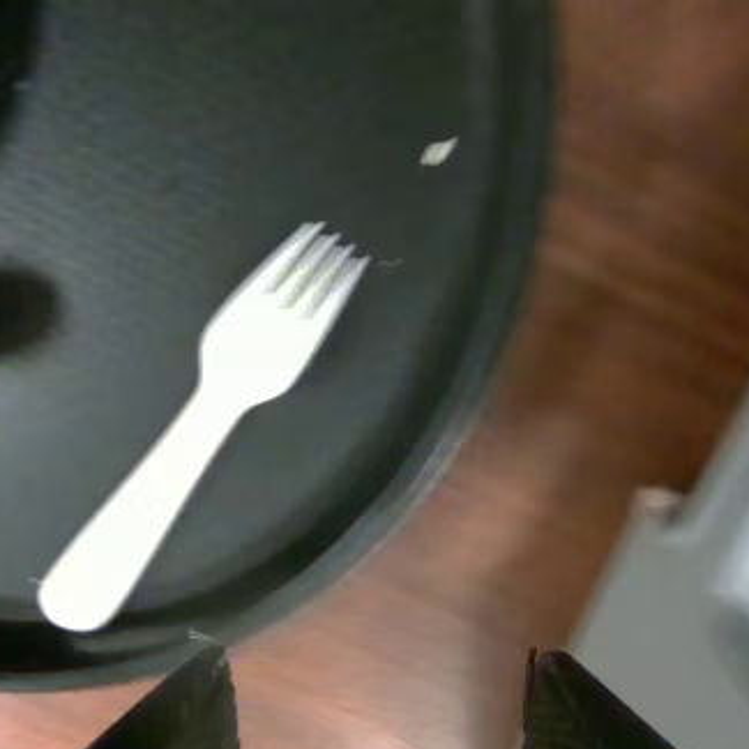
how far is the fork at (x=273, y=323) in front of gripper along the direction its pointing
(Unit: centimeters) approx. 13.1 cm
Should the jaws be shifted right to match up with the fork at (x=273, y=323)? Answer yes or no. no
